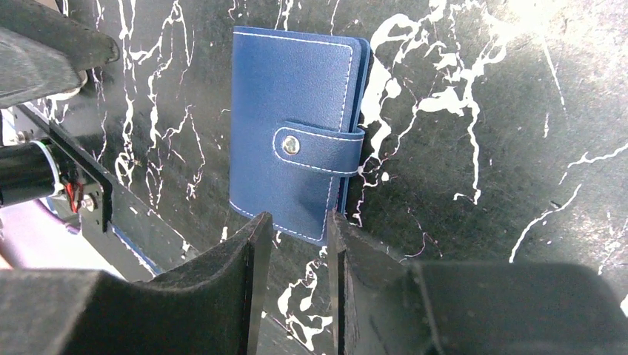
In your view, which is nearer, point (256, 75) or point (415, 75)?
point (415, 75)

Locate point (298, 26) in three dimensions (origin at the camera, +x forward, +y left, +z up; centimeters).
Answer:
(16.6, 0.9, 8.0)

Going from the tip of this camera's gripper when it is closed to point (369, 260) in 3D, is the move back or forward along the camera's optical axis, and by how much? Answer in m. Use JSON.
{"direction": "back", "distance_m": 0.064}

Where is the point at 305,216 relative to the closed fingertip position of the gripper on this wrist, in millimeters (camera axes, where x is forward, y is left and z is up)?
(21, -3, -1)

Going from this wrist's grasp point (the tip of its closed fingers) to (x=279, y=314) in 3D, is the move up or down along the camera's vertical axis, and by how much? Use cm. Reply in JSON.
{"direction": "down", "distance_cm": 8.1}

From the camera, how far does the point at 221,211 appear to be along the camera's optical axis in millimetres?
240

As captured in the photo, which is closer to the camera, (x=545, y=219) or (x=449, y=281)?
(x=449, y=281)

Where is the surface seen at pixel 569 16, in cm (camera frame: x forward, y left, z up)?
(11.1, -8.9, 5.7)

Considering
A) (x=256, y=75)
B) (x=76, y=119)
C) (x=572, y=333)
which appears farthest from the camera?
(x=76, y=119)

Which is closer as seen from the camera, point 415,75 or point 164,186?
point 415,75

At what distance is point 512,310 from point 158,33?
0.259 meters

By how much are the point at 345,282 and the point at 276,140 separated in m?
0.093

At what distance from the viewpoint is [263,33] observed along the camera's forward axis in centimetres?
15.5

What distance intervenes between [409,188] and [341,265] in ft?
0.245

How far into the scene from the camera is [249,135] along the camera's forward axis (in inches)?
6.95

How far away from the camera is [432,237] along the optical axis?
0.159 m

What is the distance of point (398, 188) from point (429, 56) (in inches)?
2.48

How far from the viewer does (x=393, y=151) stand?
15.7 centimetres

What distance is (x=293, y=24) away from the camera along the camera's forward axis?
0.167 m

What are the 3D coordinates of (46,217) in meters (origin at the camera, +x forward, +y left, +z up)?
(0.451, 0.382, -0.052)

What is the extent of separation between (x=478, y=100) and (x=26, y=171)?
0.414 meters

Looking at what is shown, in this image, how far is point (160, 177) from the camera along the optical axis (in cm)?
27.0

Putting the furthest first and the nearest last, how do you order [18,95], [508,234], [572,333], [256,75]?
[256,75]
[508,234]
[18,95]
[572,333]

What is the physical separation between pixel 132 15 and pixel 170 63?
0.051 metres

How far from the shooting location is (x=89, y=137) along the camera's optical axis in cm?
31.8

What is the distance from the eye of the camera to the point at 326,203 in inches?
6.41

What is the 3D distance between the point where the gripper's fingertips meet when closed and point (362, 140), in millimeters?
48
